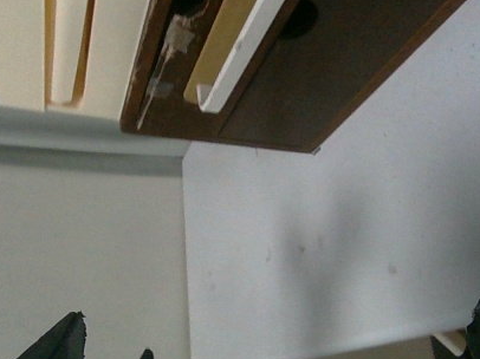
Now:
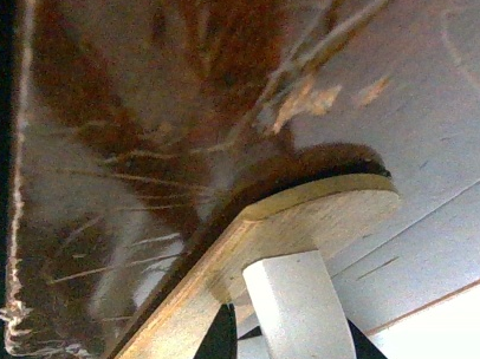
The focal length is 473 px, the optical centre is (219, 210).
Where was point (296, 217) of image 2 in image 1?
out of view
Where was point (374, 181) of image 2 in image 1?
out of view
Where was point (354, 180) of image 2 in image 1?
out of view
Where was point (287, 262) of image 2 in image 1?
out of view
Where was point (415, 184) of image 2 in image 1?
out of view
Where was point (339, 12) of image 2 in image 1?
out of view
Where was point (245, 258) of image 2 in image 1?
out of view
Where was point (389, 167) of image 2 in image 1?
out of view
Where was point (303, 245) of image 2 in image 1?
out of view
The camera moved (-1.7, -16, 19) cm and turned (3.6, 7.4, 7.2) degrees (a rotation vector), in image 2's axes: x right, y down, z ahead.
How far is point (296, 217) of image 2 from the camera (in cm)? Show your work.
Match in image 1: out of view, so can't triangulate
Estimated depth ~ 6.4 cm
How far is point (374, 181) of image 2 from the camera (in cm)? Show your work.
Match in image 1: out of view, so can't triangulate
Estimated depth ~ 6.4 cm
